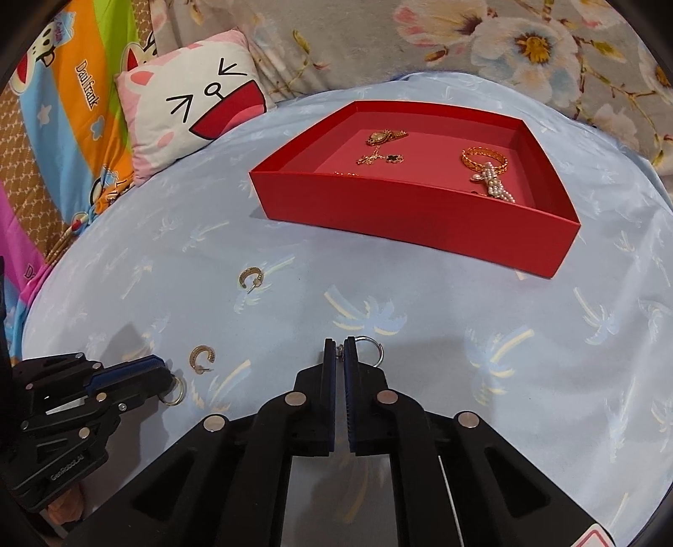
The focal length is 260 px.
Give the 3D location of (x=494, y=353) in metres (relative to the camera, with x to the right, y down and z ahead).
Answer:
(0.084, 0.038, 0.119)

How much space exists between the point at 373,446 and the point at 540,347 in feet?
0.38

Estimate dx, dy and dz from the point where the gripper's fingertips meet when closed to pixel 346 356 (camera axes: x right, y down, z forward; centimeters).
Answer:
(0.2, -0.6, -2.4)

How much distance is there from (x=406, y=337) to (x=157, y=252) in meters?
0.26

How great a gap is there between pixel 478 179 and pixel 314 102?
38.7 cm

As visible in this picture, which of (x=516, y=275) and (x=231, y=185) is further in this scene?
(x=231, y=185)

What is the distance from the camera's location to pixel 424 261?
0.17 metres

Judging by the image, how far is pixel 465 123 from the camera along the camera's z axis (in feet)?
0.89

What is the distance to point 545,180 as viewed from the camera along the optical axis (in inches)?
6.28

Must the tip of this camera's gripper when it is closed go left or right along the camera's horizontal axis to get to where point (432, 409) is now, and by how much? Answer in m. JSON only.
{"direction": "right", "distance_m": 0.044}

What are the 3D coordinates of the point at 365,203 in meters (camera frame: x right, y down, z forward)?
(0.018, -0.053, 0.167)

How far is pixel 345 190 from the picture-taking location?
16.5cm

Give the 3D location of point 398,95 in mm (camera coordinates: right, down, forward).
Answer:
(111, -347, 381)

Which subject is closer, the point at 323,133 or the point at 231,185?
the point at 323,133

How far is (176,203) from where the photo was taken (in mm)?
301

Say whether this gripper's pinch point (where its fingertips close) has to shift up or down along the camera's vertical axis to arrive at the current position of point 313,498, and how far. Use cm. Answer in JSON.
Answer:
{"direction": "down", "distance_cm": 6.2}

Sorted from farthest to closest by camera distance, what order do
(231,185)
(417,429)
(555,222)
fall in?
(231,185) > (555,222) > (417,429)

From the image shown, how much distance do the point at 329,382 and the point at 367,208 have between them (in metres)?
0.12

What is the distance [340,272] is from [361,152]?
19.2 centimetres

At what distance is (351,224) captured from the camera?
188 mm

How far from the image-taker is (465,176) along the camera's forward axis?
9.00 inches

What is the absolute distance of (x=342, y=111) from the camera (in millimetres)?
292

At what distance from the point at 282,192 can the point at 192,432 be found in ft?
0.57

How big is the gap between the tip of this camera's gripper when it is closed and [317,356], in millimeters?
15

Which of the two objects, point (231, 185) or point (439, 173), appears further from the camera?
point (231, 185)

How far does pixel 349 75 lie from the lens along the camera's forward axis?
0.44 m

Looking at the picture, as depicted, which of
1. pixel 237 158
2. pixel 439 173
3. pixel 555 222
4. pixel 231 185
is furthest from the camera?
pixel 237 158
